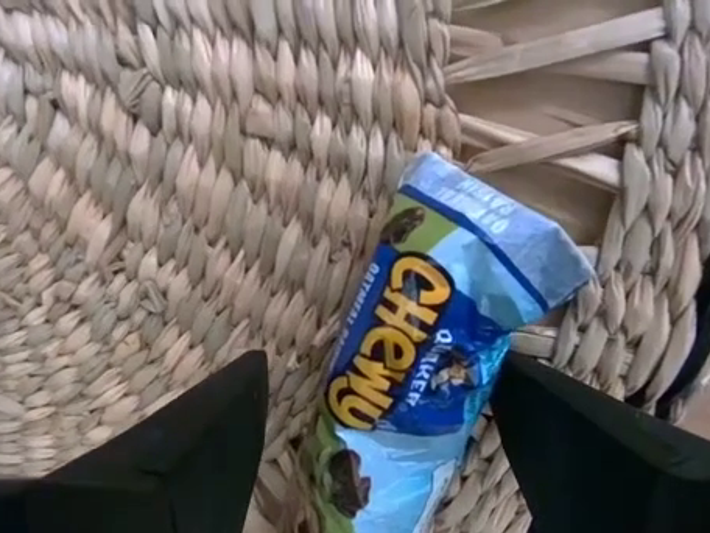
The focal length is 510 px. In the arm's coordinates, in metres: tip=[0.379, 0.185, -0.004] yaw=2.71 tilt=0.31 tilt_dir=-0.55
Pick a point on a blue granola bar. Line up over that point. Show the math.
Blue granola bar: at (428, 367)
Going straight down, the gripper lands at: (378, 369)
Error right in the picture ≈ 0.011 m
Error up in the picture ≈ 0.009 m
Picture right, in the arm's axes = (cos(yaw), sin(yaw)) = (cos(2.71), sin(2.71)) = (-0.908, 0.418)
Picture up, in the arm's axes = (-sin(yaw), cos(yaw)) = (-0.418, -0.908)
Move = error right · picture right + error up · picture up = 0.011 · (-0.908, 0.418) + 0.009 · (-0.418, -0.908) = (-0.014, -0.004) m
New position = tip + move = (0.379, 0.185) + (-0.014, -0.004) = (0.365, 0.181) m
Distance to move = √((-0.014)² + (-0.004)²) = 0.015 m
Lined up already (within 0.02 m)? 0.015 < 0.02, so yes
